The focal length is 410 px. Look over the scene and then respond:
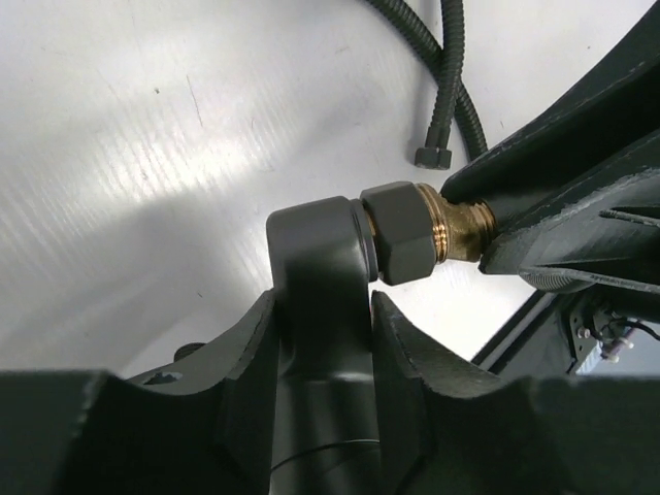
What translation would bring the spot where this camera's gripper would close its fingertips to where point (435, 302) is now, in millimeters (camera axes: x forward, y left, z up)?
(169, -83, -21)

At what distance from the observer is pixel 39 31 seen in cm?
16.2

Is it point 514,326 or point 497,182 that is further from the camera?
point 514,326

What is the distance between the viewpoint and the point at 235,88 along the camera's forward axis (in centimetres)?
20.9

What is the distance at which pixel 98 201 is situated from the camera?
182 millimetres

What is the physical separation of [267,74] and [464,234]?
15.2 cm

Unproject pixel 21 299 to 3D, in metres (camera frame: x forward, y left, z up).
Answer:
(0.170, 0.133, -0.019)

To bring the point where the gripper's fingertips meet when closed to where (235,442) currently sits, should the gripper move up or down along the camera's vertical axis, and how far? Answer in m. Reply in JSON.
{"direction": "down", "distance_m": 0.018}

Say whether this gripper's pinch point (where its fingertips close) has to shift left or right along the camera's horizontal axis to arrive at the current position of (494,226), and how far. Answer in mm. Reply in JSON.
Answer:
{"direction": "right", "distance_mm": 52}

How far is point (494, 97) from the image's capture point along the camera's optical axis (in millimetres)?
324

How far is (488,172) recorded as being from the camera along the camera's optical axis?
0.131m

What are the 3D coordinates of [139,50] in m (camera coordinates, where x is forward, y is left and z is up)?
(0.183, 0.088, 0.093)

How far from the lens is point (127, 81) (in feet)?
0.596

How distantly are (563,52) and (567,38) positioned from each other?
0.55 inches

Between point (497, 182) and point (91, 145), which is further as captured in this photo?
point (91, 145)

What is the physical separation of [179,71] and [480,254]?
16.3 centimetres

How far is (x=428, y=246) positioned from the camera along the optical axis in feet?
0.381

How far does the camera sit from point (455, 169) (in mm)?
309

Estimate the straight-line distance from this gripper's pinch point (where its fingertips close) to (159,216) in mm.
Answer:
102

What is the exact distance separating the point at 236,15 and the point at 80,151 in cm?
10.2

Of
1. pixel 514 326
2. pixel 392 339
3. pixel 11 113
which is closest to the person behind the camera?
pixel 392 339

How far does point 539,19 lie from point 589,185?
12.30 inches

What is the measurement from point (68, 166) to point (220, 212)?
0.070m

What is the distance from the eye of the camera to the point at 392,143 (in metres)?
0.272

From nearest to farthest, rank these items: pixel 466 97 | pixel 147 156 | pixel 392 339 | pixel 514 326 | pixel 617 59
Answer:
pixel 392 339 → pixel 617 59 → pixel 147 156 → pixel 466 97 → pixel 514 326

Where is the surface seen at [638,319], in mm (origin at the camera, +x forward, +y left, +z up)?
(445, -341, -72)

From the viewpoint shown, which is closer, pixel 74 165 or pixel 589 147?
pixel 589 147
